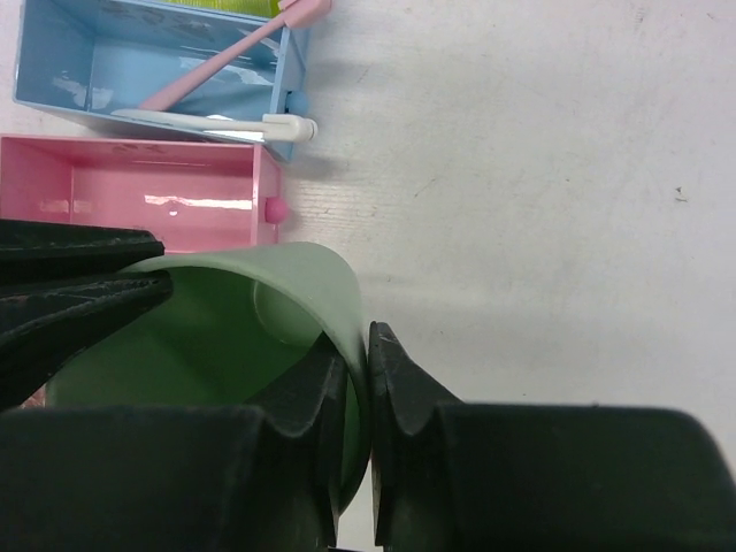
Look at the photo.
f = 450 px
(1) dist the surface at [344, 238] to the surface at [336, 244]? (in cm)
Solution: 0.8
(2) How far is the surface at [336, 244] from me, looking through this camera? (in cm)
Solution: 35.3
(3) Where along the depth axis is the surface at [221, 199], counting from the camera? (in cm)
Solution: 35.0
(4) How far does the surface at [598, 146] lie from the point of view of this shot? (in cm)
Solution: 35.0
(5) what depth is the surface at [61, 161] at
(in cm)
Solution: 32.9
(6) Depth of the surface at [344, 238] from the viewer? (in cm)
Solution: 35.4
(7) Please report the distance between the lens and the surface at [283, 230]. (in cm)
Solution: 35.3
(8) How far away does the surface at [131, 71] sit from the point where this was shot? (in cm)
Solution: 34.5
